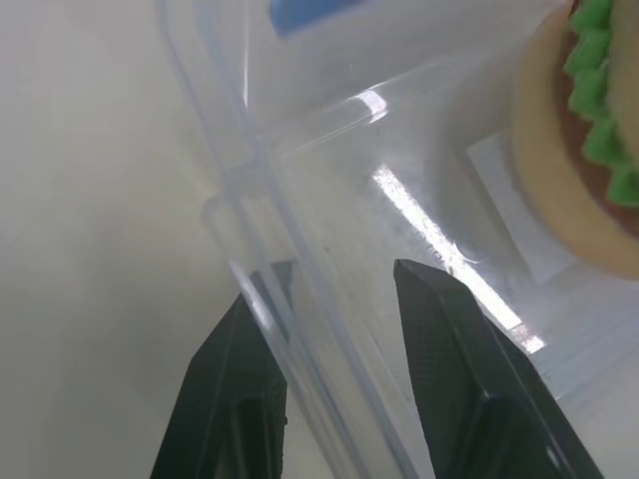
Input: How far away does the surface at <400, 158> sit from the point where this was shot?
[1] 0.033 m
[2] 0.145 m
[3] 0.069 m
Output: 2
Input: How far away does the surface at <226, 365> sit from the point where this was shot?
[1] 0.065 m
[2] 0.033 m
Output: 1
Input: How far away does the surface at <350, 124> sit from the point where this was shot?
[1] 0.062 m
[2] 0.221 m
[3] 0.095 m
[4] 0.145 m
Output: 4
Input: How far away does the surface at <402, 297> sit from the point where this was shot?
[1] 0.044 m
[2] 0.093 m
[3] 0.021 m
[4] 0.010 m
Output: 2
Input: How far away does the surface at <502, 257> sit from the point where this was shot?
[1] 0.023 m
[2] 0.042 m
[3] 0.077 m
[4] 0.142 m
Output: 4
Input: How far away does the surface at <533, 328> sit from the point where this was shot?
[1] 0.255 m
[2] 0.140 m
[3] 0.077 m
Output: 2
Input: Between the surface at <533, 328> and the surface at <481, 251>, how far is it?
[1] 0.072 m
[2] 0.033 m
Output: 2
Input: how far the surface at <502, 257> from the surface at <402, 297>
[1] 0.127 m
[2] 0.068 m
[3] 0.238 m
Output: 2
